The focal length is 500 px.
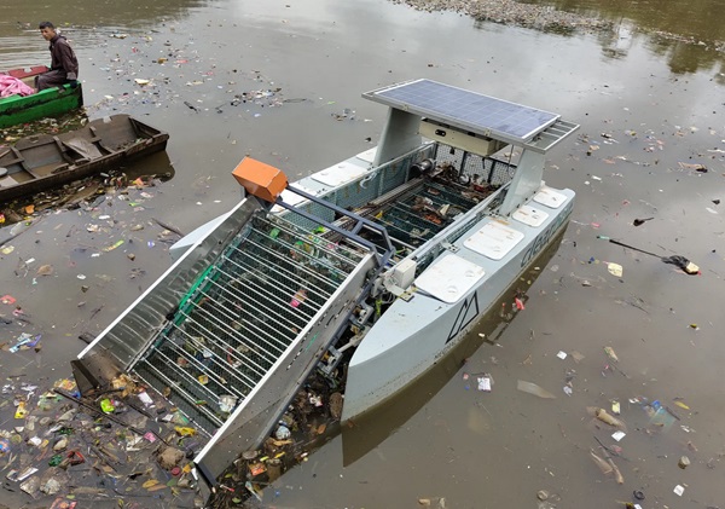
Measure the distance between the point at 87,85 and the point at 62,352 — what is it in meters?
7.95

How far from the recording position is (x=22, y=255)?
20.2 feet

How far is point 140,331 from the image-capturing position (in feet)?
15.0

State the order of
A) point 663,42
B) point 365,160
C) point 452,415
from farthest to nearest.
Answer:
1. point 663,42
2. point 365,160
3. point 452,415

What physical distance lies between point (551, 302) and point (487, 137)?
7.44 ft

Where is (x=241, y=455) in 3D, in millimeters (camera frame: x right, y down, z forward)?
(-981, 1620, 4012)

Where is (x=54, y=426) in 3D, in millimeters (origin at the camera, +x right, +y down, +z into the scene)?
(-2626, 1465, 4242)

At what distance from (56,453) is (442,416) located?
337 centimetres

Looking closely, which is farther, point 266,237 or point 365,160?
point 365,160

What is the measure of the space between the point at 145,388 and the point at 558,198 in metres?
5.66

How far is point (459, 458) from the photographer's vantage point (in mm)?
4453

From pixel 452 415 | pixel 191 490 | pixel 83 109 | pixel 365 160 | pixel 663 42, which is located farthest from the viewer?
pixel 663 42

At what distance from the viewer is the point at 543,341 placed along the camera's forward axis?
5770 mm

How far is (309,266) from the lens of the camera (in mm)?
4832

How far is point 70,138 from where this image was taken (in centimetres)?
805

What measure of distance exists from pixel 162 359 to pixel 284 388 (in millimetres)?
1378

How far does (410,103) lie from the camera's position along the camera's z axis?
6.15 metres

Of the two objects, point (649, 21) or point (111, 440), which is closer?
point (111, 440)

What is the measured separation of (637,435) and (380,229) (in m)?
3.20

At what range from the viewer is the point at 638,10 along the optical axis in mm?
22344

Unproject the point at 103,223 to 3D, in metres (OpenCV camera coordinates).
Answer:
(-3.59, -0.43, 6.87)

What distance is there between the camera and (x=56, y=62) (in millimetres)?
9195

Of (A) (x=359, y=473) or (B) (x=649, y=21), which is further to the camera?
(B) (x=649, y=21)
